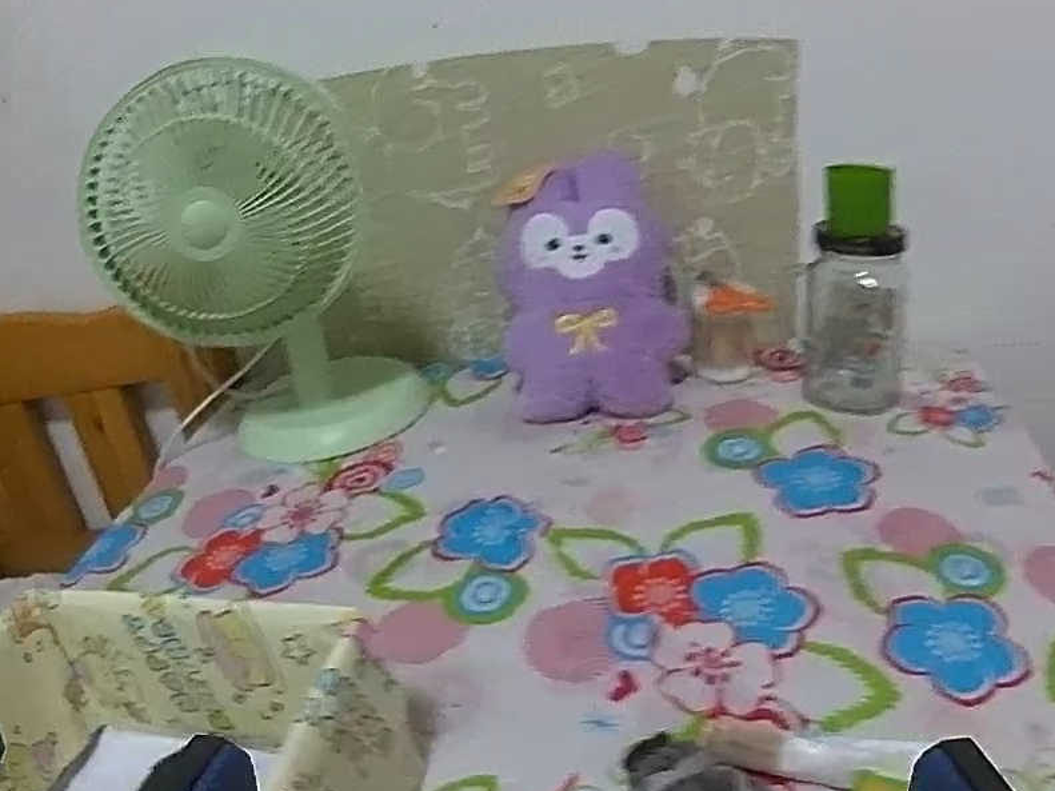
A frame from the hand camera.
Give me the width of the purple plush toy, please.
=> Around 12.3cm.
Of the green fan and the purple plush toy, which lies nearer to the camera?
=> The green fan.
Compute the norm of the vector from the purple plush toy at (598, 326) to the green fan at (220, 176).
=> Around 29.8cm.
